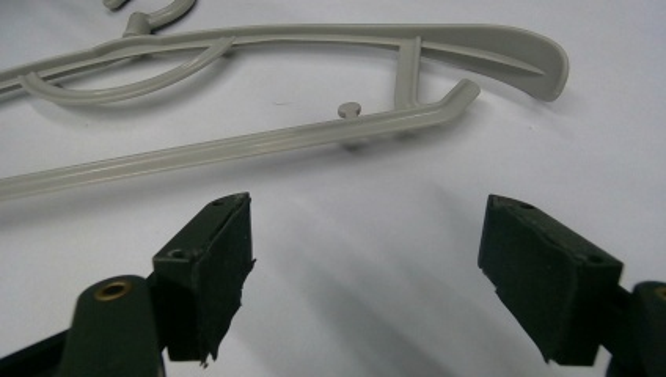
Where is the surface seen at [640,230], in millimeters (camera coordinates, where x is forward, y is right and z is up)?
(127, 116, -16)

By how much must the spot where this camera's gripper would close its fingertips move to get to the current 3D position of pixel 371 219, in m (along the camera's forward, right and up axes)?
(0.028, 0.007, -0.006)

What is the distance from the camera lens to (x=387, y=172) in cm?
15.1

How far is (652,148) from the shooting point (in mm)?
145

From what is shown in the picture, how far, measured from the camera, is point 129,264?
0.458 ft

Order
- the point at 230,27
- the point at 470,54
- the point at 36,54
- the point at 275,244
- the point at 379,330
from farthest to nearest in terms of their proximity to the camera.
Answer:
the point at 36,54 → the point at 230,27 → the point at 470,54 → the point at 275,244 → the point at 379,330

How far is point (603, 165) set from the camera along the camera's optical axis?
143 millimetres

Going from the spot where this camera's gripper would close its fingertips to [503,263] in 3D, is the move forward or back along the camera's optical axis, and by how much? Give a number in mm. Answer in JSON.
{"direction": "back", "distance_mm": 28}

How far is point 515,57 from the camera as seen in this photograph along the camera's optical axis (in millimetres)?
159

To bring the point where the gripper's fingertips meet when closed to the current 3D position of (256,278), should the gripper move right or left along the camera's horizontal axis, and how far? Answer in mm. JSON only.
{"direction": "left", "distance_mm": 38}

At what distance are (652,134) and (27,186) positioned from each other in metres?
0.281

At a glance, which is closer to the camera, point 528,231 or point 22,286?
point 528,231

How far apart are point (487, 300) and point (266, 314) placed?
7.9cm

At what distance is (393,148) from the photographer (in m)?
0.157

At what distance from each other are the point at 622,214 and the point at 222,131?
177mm

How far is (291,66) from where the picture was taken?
191 millimetres

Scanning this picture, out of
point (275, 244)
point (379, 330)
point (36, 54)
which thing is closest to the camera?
point (379, 330)

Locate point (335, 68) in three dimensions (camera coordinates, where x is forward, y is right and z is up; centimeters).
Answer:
(18.8, 0.2, 6.6)

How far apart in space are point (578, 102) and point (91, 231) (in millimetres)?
231

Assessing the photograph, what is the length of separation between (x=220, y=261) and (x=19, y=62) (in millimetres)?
246

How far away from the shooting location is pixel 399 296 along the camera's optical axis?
12.4 centimetres

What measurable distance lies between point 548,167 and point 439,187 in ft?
0.157

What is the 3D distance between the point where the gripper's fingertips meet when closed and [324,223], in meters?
0.032

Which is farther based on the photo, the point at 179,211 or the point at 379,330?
the point at 179,211

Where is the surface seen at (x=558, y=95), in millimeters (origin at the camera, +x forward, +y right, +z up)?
(149, 99, 41)

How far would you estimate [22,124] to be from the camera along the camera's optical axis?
187 mm

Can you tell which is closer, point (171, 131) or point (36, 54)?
point (171, 131)
